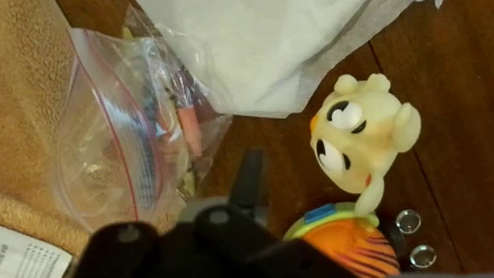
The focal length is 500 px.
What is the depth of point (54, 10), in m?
0.320
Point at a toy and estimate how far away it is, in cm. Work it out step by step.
Pixel: (363, 124)
Endpoints: (316, 113), (393, 159)
Size in the image = √((393 - 316)² + (159 - 113)²) = 90 px
True size ≈ 4.9 cm
Depth = focal length × true size / size in the image = 500 × 4.9 / 90 = 27.2 cm
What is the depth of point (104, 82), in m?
0.257
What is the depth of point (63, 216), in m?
0.343
